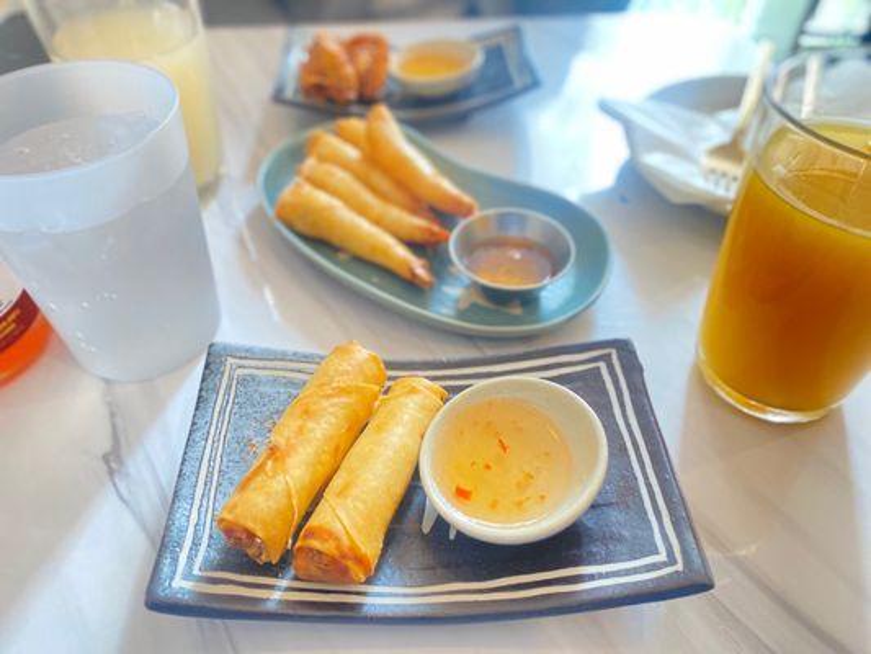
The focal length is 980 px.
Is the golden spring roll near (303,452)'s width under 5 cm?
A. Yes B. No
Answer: A. Yes
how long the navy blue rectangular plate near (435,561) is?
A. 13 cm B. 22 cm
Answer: B. 22 cm
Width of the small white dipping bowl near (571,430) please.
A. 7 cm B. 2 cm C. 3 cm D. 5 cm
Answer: A. 7 cm
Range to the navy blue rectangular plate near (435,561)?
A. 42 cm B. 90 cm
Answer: A. 42 cm
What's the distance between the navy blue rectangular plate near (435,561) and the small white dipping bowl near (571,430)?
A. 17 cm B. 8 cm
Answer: B. 8 cm
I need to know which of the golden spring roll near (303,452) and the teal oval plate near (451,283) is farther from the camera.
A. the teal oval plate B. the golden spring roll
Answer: A. the teal oval plate
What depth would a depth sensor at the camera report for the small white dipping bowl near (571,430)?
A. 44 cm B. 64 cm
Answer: A. 44 cm
